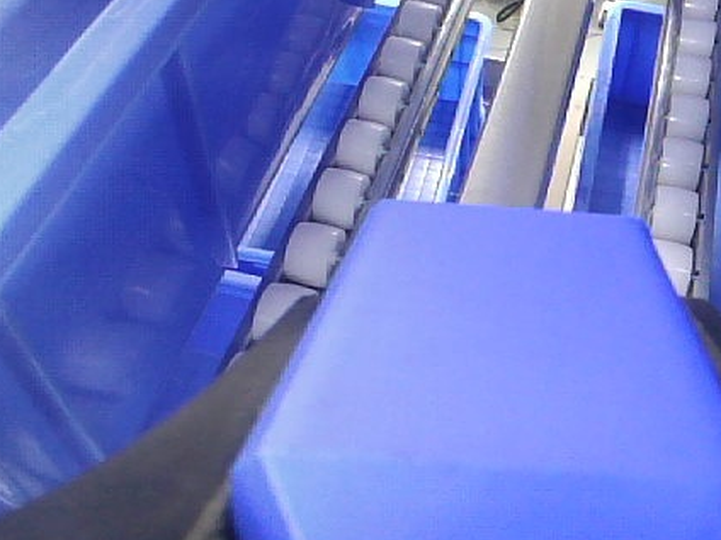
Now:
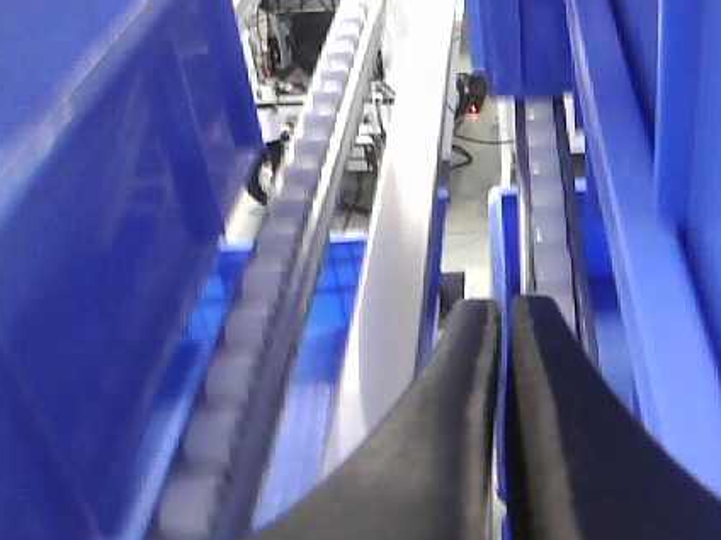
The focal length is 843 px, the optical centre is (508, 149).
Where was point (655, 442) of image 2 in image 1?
on the gripper
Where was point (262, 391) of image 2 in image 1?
[389, 158]
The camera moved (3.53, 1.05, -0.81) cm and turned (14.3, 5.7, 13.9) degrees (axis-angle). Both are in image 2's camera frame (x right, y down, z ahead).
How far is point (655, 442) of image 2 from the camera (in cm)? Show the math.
Match in image 1: it moves with the camera, so can't triangulate
Depth by eye ≈ 8.0 cm
